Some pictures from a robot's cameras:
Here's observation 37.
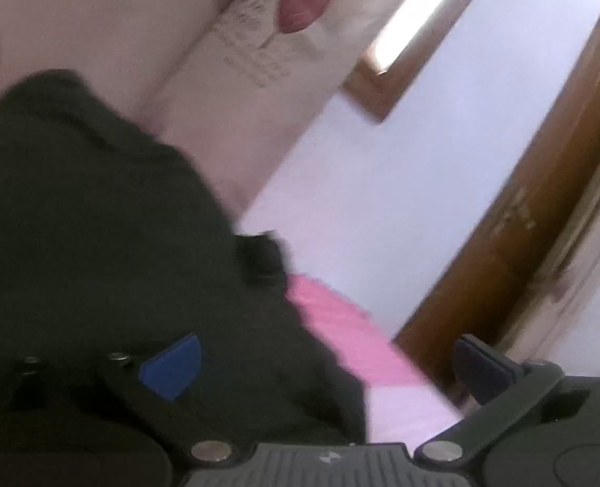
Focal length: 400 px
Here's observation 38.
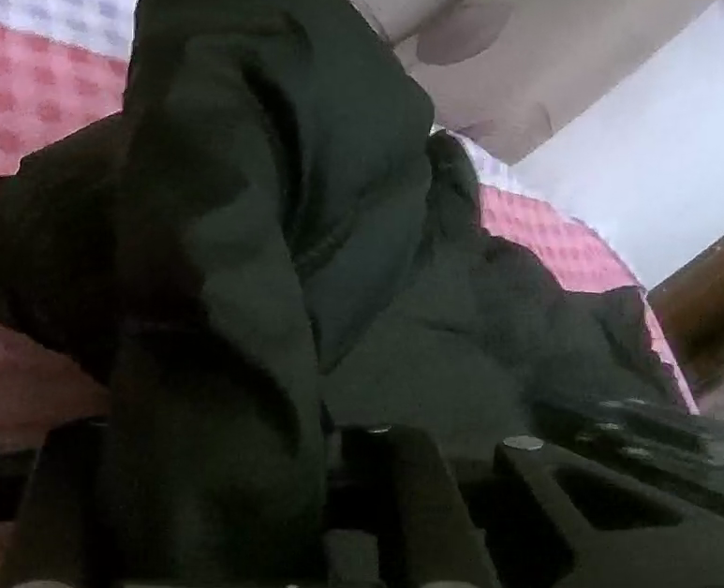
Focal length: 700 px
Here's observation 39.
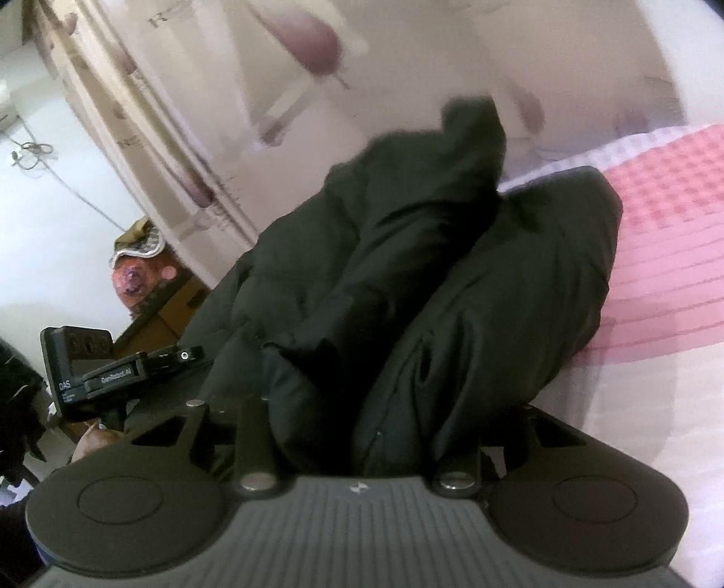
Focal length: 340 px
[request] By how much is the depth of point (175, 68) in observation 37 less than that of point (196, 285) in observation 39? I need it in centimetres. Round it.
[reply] 60
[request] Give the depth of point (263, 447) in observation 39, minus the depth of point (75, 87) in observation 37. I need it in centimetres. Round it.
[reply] -21
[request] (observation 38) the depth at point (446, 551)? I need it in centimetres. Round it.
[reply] 7
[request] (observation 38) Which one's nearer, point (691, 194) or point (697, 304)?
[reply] point (691, 194)
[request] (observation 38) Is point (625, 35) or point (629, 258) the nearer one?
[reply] point (625, 35)
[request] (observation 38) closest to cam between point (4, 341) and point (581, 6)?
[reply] point (4, 341)
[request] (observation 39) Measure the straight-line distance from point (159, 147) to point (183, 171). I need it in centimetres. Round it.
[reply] 12
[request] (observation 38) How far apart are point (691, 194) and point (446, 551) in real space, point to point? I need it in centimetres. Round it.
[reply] 101
